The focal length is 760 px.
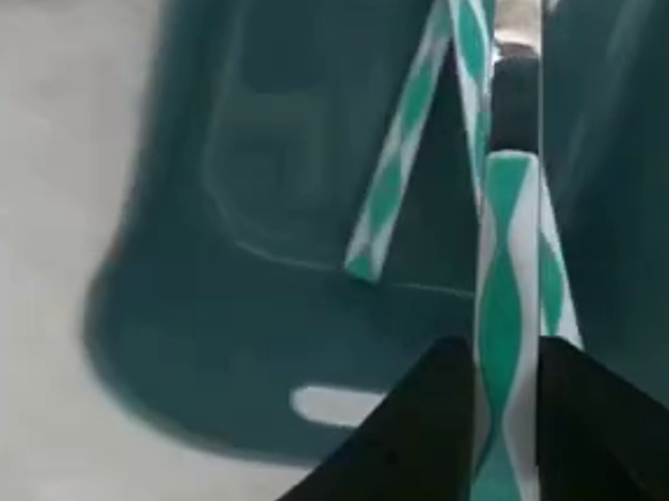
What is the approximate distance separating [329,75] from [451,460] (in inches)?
6.20

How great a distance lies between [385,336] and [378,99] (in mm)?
68

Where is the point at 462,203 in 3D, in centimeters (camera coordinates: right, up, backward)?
(3.9, 1.4, -22.4)

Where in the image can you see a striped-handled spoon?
(495, 94)

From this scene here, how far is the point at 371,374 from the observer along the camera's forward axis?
20.5 centimetres

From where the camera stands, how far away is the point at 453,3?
0.579 feet

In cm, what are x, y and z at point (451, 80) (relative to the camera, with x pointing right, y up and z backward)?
(3.3, 4.7, -20.7)

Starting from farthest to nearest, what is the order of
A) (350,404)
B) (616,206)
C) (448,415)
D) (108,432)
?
(108,432) → (616,206) → (350,404) → (448,415)

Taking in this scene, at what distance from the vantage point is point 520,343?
9.7 cm

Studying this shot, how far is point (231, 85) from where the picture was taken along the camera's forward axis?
0.686 feet

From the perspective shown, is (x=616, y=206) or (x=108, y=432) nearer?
(x=616, y=206)

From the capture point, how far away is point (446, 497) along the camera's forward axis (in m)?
0.062

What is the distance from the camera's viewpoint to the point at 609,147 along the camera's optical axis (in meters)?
0.221

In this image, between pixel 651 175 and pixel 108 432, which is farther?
pixel 108 432

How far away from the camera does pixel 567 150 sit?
0.227 meters

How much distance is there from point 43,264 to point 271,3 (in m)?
0.100

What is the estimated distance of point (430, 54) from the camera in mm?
202

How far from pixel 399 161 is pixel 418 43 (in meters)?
0.033
